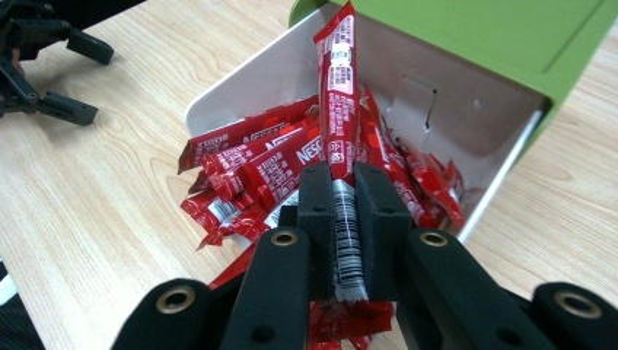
Estimate the distance from the camera to the spot at (360,244). (Unit: m) Answer in JSON.
Answer: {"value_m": 0.088}
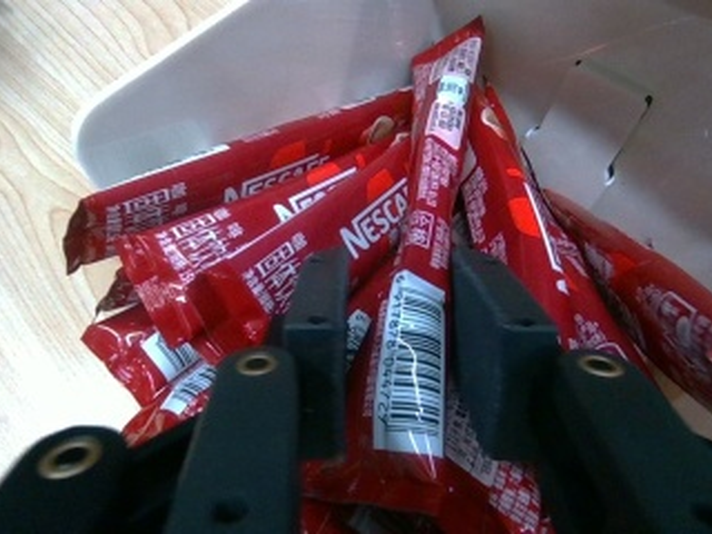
Estimate the distance from the camera to the spot at (154,72). (Unit: m) Answer in JSON.
Answer: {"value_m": 0.103}
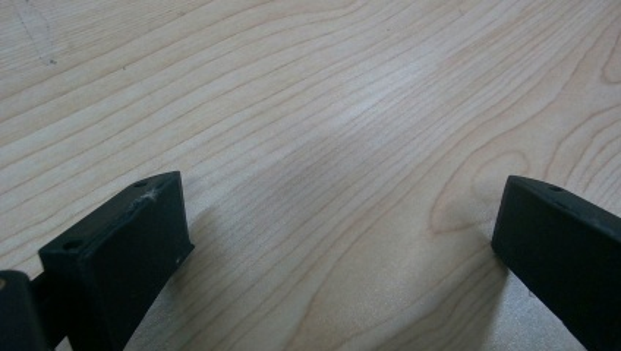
Estimate the distance from the camera to the spot at (429,287). (Unit: m) Answer in JSON.
Answer: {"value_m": 0.091}
